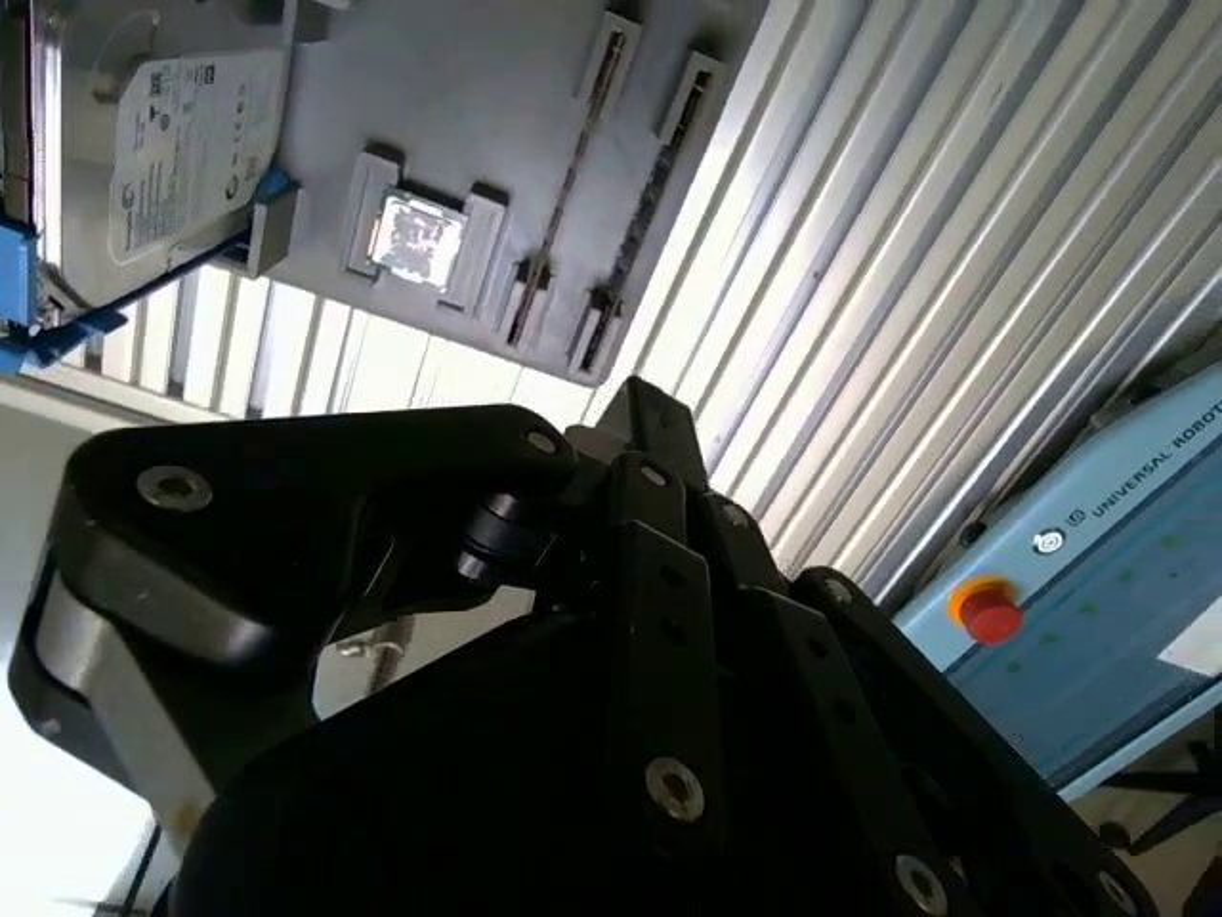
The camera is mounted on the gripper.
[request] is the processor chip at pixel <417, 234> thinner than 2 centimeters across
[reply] nope
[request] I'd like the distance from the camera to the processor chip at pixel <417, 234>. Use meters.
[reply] approximately 0.33 meters
